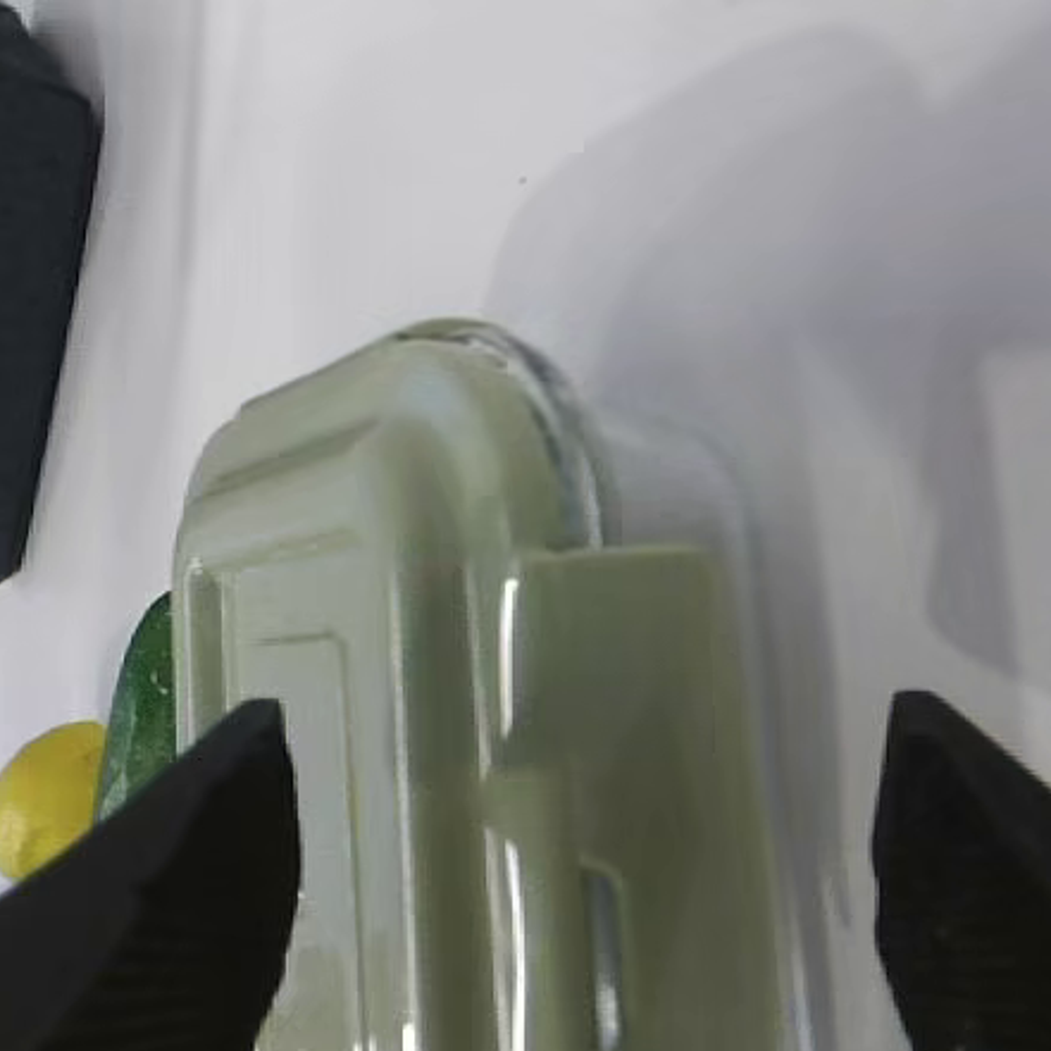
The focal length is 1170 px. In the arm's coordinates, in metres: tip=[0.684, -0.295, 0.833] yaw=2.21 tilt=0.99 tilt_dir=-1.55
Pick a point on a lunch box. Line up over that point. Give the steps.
Lunch box: at (468, 790)
Spot straight below the gripper: (897, 737)
Offset right in the image ≈ -0.024 m
Offset up in the image ≈ -0.004 m
Image right, in the arm's axes = (cos(yaw), sin(yaw)) = (cos(2.21), sin(2.21)) = (-0.597, 0.803)
Image up, in the arm's axes = (-sin(yaw), cos(yaw)) = (-0.803, -0.597)
Move = offset right × image right + offset up × image up = -0.024 × (-0.597, 0.803) + (-0.004) × (-0.803, -0.597) = (0.018, -0.017) m
New position = tip + move = (0.684, -0.295) + (0.018, -0.017) = (0.702, -0.312) m
Distance to move = √(0.018² + (-0.017)²) = 0.025 m
Lined up before moving (within 0.02 m)? 0.025 ≥ 0.02, so no
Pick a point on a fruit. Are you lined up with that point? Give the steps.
Fruit: at (44, 799)
Spot straight below the gripper: (897, 737)
Offset right in the image ≈ -0.305 m
Offset up in the image ≈ -0.038 m
Image right, in the arm's axes = (cos(yaw), sin(yaw)) = (cos(2.21), sin(2.21)) = (-0.597, 0.803)
Image up, in the arm's axes = (-sin(yaw), cos(yaw)) = (-0.803, -0.597)
Move = offset right × image right + offset up × image up = -0.305 × (-0.597, 0.803) + (-0.038) × (-0.803, -0.597) = (0.213, -0.222) m
New position = tip + move = (0.684, -0.295) + (0.213, -0.222) = (0.897, -0.517) m
Distance to move = √(0.213² + (-0.222)²) = 0.308 m
Lined up (within 0.02 m)? 0.308 ≥ 0.02, so no
